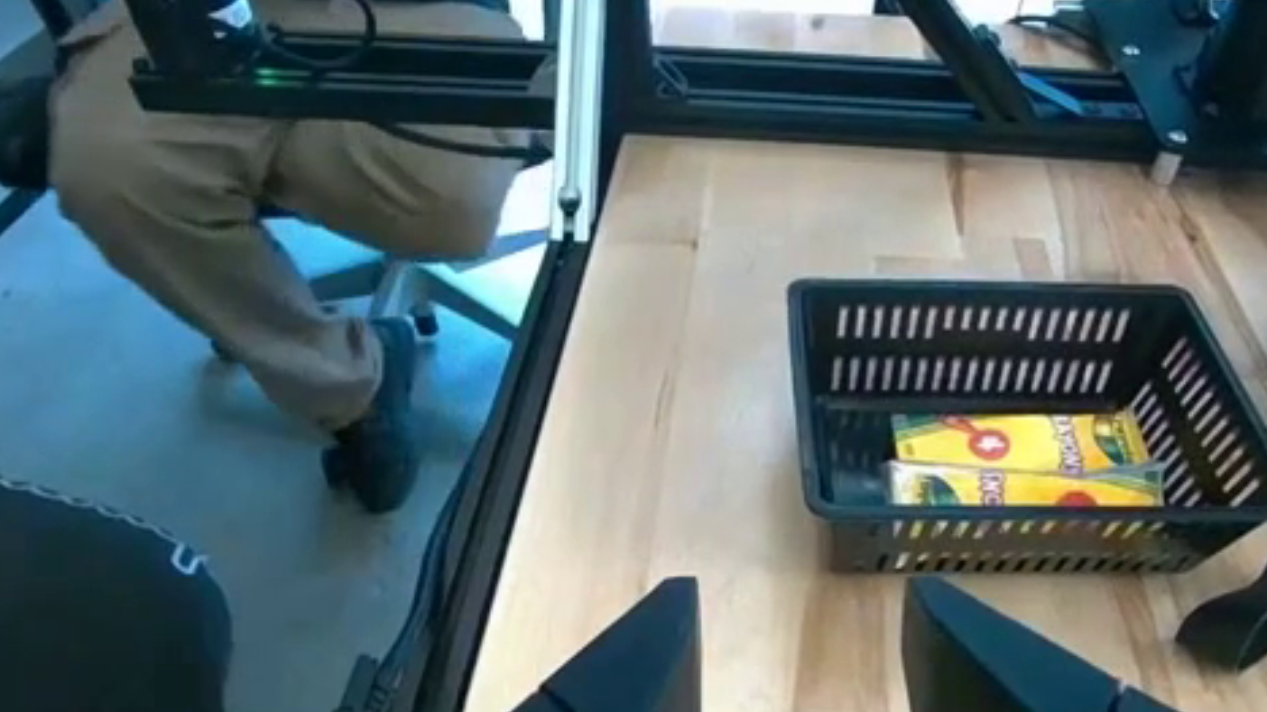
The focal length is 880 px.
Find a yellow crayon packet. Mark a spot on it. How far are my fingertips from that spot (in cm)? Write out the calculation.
Where the fingertips would meet: pixel (822, 605), depth ≈ 10.9 cm
Yellow crayon packet: pixel (924, 483), depth ≈ 30.2 cm
Ahead = object depth - fingertip depth = 30.2 - 10.9 = 19.3 cm
Right of the fingertips ≈ 5.4 cm
Down from the fingertips ≈ -0.9 cm
Distance = √(ahead² + right² + down²) = √(19.3² + 5.4² + (-0.9)²) = 20.1 cm
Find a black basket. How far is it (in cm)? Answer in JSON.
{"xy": [908, 347], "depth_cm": 34.7}
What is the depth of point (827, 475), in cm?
33.1
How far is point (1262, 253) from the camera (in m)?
0.449
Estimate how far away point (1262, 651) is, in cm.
28.8
